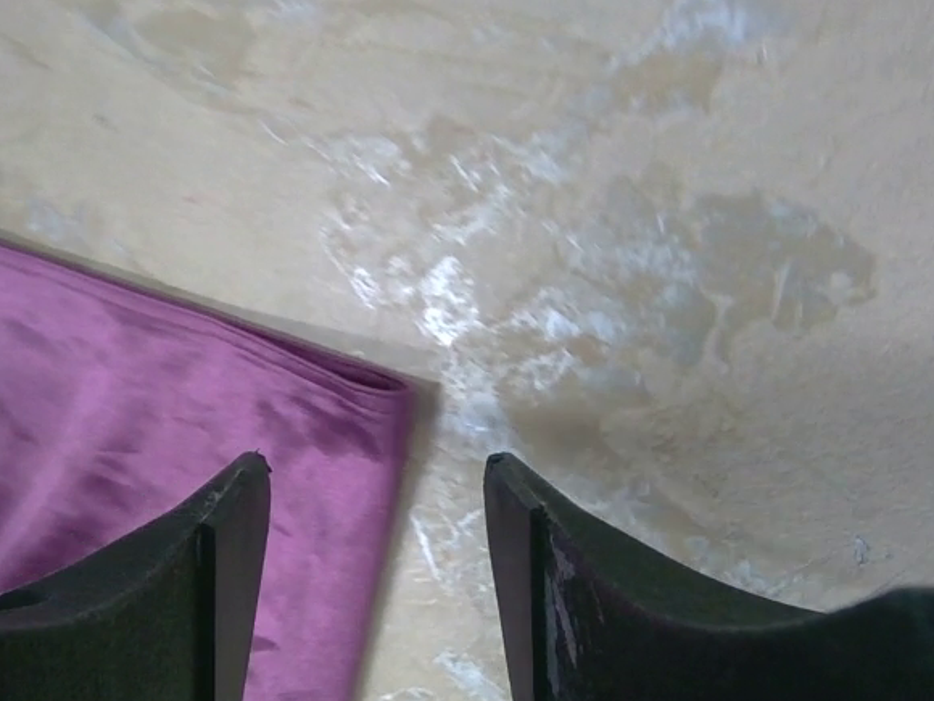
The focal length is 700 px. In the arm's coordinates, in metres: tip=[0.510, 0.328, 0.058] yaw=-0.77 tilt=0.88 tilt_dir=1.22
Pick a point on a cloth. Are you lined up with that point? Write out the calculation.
Cloth: pixel (65, 395)
Where the gripper would land if it went straight down: (444, 437)
Gap right in the picture ≈ -0.142 m
Gap up in the picture ≈ 0.004 m
Picture right, in the arm's axes = (cos(yaw), sin(yaw)) = (cos(-0.77), sin(-0.77)) = (0.718, -0.696)
Picture up, in the arm's axes = (-sin(yaw), cos(yaw)) = (0.696, 0.718)
Move = gap right * picture right + gap up * picture up = -0.142 * (0.718, -0.696) + 0.004 * (0.696, 0.718) = (-0.099, 0.102) m
New position = tip + move = (0.510, 0.328) + (-0.099, 0.102) = (0.411, 0.430) m
Distance to move = sqrt((-0.099)^2 + 0.102^2) = 0.142 m
Lined up (within 0.02 m)? 0.142 >= 0.02, so no
